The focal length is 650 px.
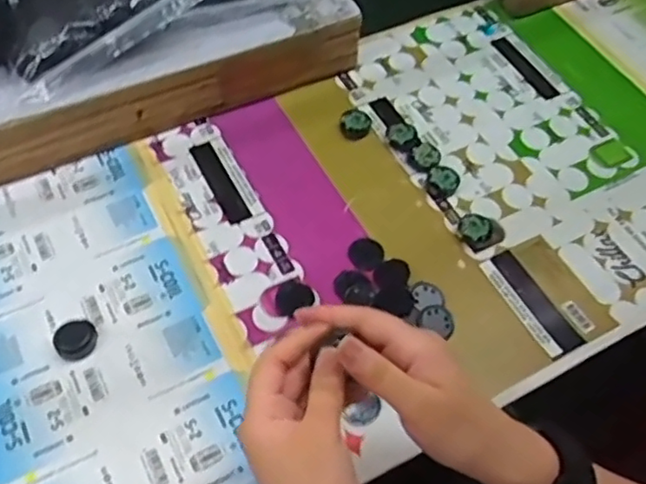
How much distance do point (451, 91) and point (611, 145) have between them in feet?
0.535

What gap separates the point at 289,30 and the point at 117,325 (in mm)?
312

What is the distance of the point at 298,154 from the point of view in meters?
0.611

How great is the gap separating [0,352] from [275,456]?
11.05 inches

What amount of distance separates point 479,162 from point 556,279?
13.3 cm

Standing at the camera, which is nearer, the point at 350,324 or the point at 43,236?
the point at 350,324

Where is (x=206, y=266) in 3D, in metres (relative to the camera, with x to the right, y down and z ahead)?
(-0.097, 0.020, 0.536)

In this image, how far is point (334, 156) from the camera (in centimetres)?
60.9

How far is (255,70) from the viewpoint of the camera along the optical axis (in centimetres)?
61.1

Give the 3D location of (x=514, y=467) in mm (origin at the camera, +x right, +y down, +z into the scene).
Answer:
(98, 115, 331)

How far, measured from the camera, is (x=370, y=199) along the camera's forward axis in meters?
0.580

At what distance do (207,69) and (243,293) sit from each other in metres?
0.210

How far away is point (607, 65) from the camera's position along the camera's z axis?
26.80 inches

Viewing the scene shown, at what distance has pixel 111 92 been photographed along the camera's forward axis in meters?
0.555

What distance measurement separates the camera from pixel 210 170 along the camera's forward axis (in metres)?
0.592

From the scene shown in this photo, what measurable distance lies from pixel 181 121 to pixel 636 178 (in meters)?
0.429

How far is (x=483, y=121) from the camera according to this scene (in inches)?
25.15

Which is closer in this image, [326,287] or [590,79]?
[326,287]

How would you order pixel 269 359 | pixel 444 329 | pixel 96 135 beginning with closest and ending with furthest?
pixel 269 359 → pixel 444 329 → pixel 96 135

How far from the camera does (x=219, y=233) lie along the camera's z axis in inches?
21.84

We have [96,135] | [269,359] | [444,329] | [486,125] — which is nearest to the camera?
[269,359]

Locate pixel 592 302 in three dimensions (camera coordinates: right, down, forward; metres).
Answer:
(0.220, 0.049, 0.531)
